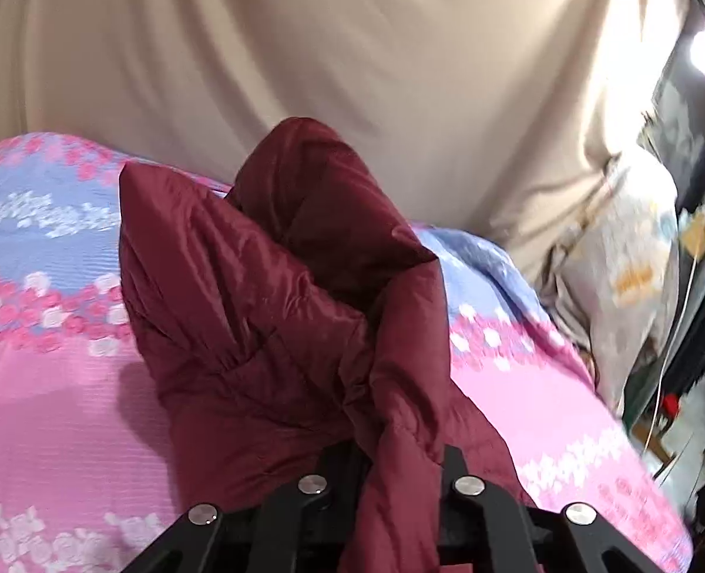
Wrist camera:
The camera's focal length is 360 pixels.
In three-dimensional space, how far apart are point (543, 148) and point (332, 116)? Measure in cm.

43.5

distance camera point (543, 148)
Measure in cm.

64.3

I need the actual distance from point (660, 111) to point (401, 43), not the on-screen one. Measure in cm.

109.7

